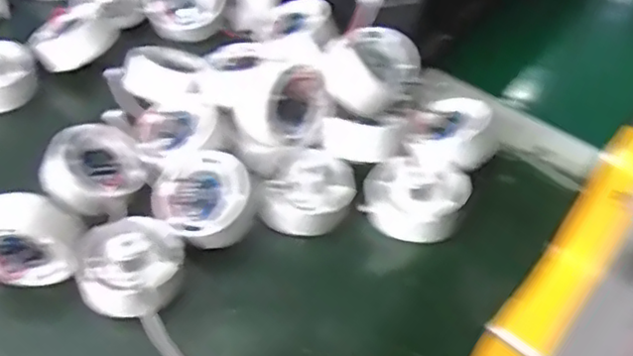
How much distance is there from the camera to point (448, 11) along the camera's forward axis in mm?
541

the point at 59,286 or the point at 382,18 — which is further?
the point at 382,18

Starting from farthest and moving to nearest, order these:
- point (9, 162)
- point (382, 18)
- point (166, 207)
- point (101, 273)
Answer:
1. point (9, 162)
2. point (382, 18)
3. point (166, 207)
4. point (101, 273)

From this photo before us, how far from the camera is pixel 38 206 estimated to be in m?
0.372

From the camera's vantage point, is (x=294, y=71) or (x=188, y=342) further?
(x=294, y=71)

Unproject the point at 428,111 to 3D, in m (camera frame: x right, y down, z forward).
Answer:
(0.076, -0.045, 0.467)

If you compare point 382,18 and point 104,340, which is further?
point 382,18

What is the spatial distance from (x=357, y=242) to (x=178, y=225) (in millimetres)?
112

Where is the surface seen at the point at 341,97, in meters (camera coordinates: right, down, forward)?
(0.016, -0.052, 0.438)

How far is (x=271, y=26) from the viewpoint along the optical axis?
1.709ft

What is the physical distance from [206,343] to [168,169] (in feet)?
0.358

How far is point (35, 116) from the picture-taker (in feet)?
1.700

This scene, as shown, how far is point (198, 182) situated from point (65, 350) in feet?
0.393

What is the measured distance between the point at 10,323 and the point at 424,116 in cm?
28.9

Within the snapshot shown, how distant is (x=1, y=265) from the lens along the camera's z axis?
1.234ft

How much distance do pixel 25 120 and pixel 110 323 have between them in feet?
0.727

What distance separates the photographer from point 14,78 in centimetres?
48.8

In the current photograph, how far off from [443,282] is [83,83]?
0.318 meters

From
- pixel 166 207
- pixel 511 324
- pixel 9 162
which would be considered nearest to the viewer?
pixel 511 324

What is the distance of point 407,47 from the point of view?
1.622 feet

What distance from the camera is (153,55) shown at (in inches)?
18.90

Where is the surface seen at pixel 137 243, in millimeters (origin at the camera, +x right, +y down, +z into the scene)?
(-100, 36, 372)

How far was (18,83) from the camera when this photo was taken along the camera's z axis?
483 millimetres
